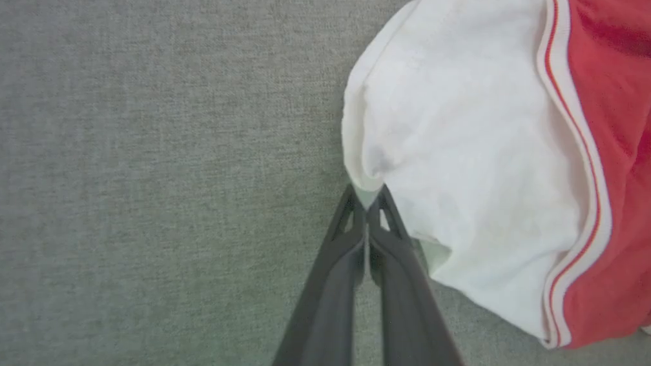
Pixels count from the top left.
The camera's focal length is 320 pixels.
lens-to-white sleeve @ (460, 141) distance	13 centimeters.
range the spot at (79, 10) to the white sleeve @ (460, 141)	17 centimeters.
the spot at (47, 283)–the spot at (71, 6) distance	11 centimeters.
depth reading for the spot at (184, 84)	13 centimeters.
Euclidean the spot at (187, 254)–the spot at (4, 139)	8 centimeters.
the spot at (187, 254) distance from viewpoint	12 centimeters.
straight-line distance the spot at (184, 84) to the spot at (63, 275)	8 centimeters.
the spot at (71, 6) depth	13 centimeters.
